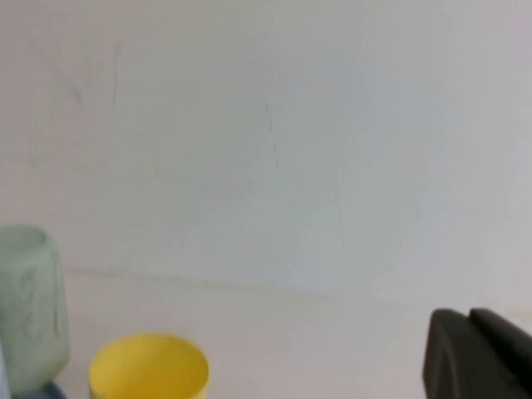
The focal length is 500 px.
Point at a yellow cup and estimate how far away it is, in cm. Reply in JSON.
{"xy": [141, 366], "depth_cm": 34.5}
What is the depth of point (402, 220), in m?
0.575
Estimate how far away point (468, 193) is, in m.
0.564
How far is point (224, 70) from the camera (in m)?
0.516
